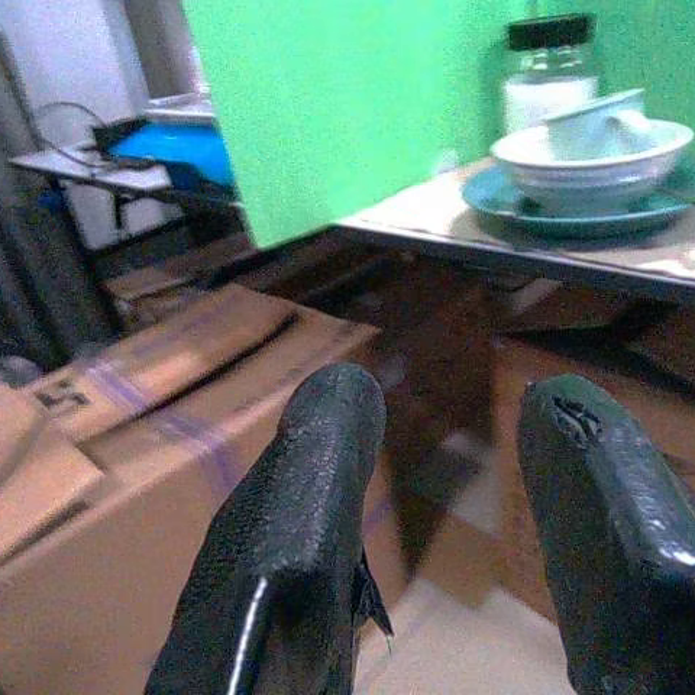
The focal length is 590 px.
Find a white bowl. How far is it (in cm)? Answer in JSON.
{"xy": [575, 187], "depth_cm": 45.3}
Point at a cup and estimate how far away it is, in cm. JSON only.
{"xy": [610, 126], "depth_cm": 46.3}
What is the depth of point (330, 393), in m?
0.09
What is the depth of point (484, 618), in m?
0.89
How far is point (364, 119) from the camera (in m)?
0.60
